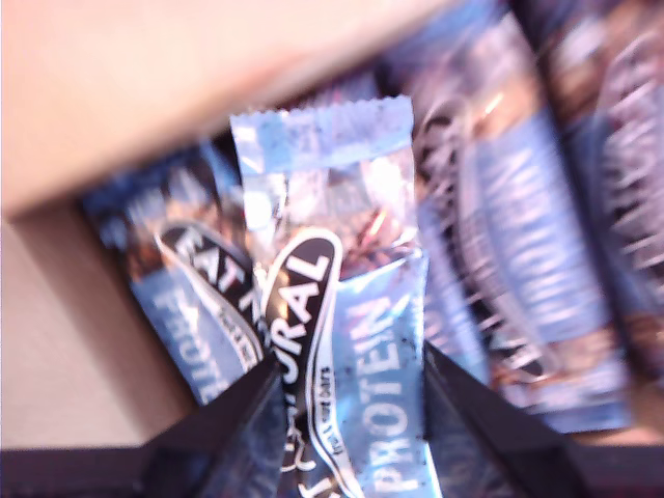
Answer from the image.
The camera's distance to the spot at pixel [477, 479] comes out to 8.2 centimeters.
As far as I can tell, the spot at pixel [473, 190] is 14.2 centimeters from the camera.
The spot at pixel [477, 479] lies at a distance from the spot at pixel [596, 91] of about 11.5 centimeters.
Measured from the camera, the spot at pixel [339, 27] is 11.0 centimeters away.
The camera is separated from the spot at pixel [388, 316] by 10.6 centimeters.
The spot at pixel [64, 316] appears at a camera distance of 13.3 centimeters.
The range from the camera to the spot at pixel [461, 60] is 13.5 centimeters.
Looking through the camera, the spot at pixel [596, 91] is about 13.8 centimeters away.
